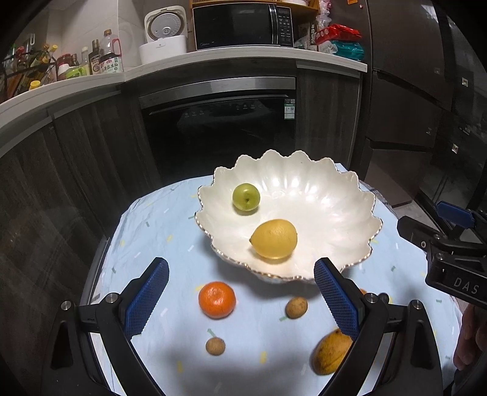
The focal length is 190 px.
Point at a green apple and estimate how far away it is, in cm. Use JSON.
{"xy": [246, 197], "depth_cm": 31.2}
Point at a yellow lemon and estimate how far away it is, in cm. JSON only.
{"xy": [274, 239], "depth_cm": 22.8}
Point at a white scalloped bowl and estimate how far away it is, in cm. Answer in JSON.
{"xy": [323, 201], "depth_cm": 33.8}
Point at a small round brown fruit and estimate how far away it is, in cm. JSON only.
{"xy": [296, 307], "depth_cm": 18.7}
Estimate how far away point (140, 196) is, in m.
0.64
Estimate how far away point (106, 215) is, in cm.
40.9
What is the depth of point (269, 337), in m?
0.18
